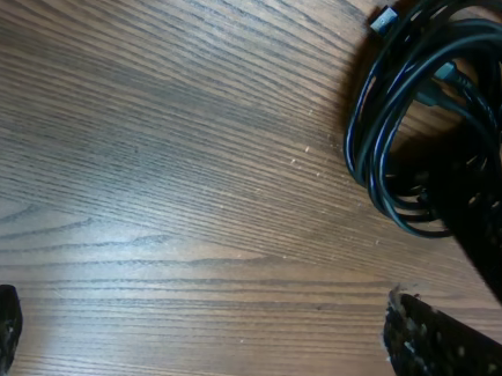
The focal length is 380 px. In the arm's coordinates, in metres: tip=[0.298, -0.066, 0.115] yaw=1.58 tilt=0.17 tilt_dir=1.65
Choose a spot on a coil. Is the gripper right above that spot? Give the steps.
Coil: pixel (438, 95)
Spot straight below the gripper: (167, 140)
Gap right in the picture ≈ 0.148 m
Gap up in the picture ≈ 0.025 m
Picture right, in the arm's axes = (cos(yaw), sin(yaw)) = (cos(1.58), sin(1.58)) = (-0.009, 1.000)
Picture up, in the arm's axes = (-sin(yaw), cos(yaw)) = (-1.000, -0.009)
Move = gap right × picture right + gap up × picture up = 0.148 × (-0.009, 1.000) + 0.025 × (-1.000, -0.009) = (-0.026, 0.148) m
New position = tip + move = (0.298, -0.066) + (-0.026, 0.148) = (0.272, 0.082) m
Length of the move = √((-0.026)² + 0.148²) = 0.150 m
Lined up (within 0.02 m)? 0.150 ≥ 0.02, so no
